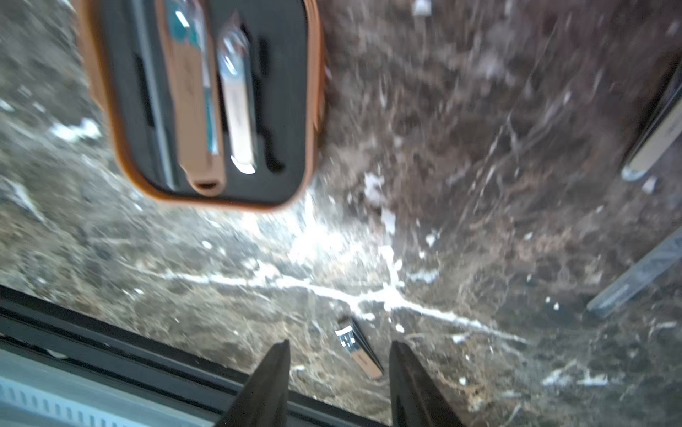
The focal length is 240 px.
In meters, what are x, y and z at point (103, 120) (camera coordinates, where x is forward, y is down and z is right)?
(0.140, -0.054, -0.138)

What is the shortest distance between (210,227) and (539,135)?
19.8cm

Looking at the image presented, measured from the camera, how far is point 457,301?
161 millimetres

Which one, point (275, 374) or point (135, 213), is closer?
point (275, 374)

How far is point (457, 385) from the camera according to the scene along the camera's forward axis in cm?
18.5

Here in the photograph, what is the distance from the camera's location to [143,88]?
0.392 feet

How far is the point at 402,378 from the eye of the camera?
7.5 cm

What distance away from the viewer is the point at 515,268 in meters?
0.150

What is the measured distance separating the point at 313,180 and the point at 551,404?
24.0 cm

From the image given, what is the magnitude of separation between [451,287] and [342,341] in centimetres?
8.4

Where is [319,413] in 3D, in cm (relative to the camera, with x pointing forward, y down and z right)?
(20.6, 15.6, -1.6)

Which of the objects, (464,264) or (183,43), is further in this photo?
(464,264)

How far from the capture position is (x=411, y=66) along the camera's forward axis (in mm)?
119

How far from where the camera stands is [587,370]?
0.170 m

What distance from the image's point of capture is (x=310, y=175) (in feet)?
0.415

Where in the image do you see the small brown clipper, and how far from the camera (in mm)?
(360,351), 178 mm

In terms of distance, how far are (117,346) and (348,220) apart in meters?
0.219

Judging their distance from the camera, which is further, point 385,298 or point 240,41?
point 385,298
